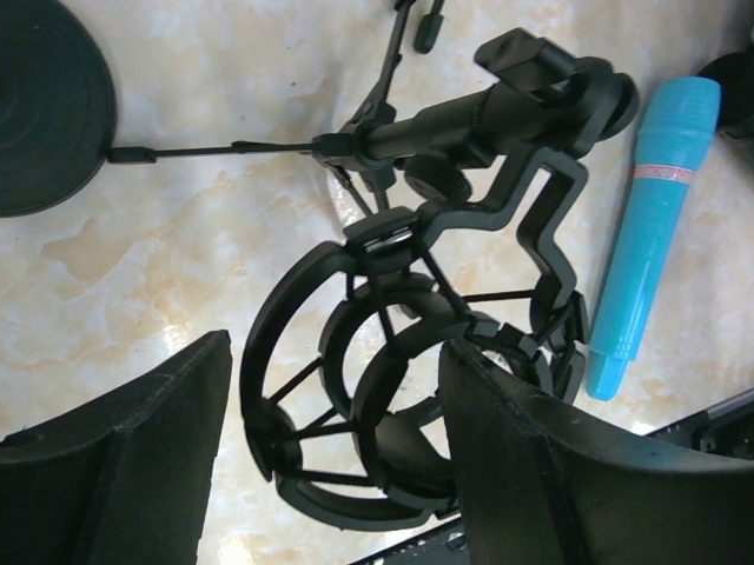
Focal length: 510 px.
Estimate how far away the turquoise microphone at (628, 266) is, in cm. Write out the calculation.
Real span: about 22.9 cm
Opposite edges: (586, 387), (696, 77)
Span in the image = sqrt((696 - 586)^2 + (387 - 77)^2) = 329 px
Distance from the camera = focal length * real span / span in the image = 510 * 22.9 / 329 = 35.5 cm
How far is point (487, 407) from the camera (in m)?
0.10
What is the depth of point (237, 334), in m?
0.29
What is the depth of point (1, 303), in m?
0.25
